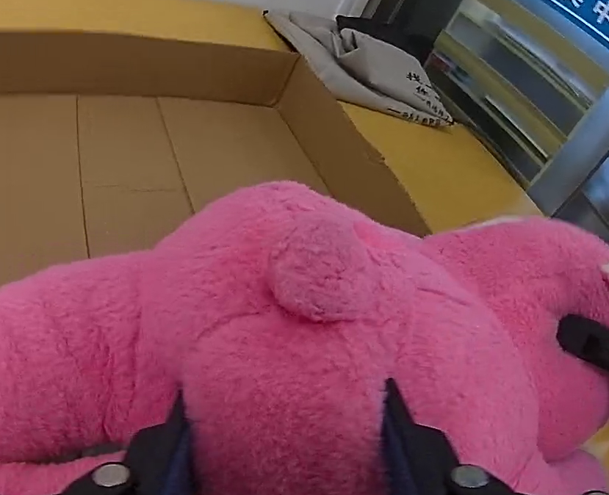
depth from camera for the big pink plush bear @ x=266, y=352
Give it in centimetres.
11.0 centimetres.

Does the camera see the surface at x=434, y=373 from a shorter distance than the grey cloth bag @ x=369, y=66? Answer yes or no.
yes

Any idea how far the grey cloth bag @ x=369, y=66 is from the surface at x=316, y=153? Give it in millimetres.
Just about 334 millimetres.

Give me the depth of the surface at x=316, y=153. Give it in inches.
20.5 inches.

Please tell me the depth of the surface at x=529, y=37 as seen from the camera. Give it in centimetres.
Approximately 77.4 centimetres.

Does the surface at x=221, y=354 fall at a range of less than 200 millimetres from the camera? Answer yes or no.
yes

